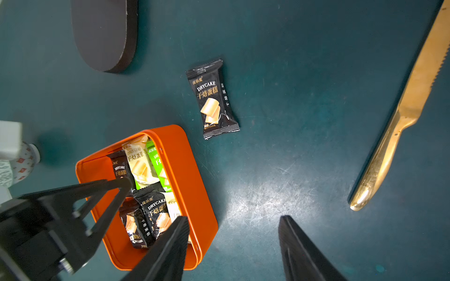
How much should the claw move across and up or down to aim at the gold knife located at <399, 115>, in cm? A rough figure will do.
right by 16 cm / up by 4 cm
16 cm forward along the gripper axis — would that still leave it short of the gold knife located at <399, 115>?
no
